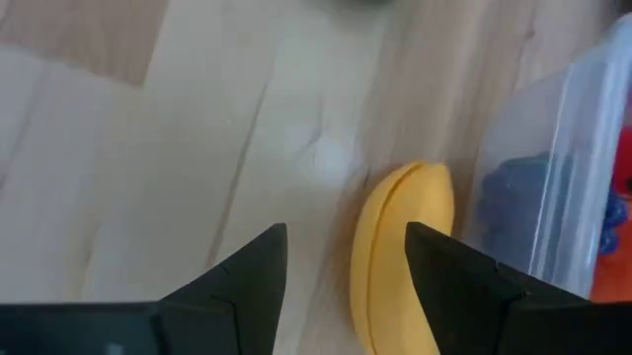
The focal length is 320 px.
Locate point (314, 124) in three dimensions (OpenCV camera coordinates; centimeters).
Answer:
(-0.1, -2.3, 13.7)

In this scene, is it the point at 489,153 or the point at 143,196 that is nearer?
the point at 143,196

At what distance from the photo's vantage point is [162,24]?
120 millimetres

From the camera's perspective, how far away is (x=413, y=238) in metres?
0.097

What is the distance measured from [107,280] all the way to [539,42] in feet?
0.756

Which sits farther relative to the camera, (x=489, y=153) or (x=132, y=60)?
(x=489, y=153)

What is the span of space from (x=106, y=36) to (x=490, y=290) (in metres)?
0.142

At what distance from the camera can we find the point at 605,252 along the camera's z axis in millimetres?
120

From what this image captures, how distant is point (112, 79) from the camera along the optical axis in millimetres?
116

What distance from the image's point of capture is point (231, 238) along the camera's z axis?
0.425 ft

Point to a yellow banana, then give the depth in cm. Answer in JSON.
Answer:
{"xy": [396, 257], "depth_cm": 12.2}

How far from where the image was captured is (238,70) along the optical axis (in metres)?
0.128

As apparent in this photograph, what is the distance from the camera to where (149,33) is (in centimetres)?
11.9

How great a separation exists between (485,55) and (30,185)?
0.201m

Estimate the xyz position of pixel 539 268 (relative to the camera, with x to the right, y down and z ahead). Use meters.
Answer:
(0.070, 0.028, 0.100)

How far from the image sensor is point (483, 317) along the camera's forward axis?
0.209 ft

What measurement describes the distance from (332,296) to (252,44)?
112 millimetres

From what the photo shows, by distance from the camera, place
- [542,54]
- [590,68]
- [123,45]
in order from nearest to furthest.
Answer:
[590,68] → [123,45] → [542,54]
